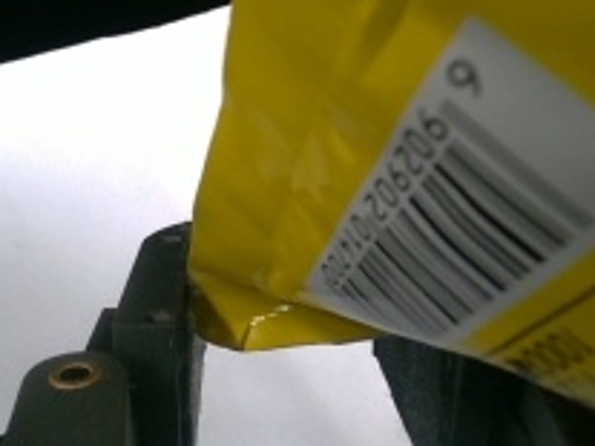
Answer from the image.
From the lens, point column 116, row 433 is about 5.9 centimetres away.
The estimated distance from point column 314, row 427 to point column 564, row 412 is 16.0 centimetres.
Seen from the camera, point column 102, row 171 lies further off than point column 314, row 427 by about 8.0 centimetres.
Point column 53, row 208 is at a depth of 27.8 centimetres.
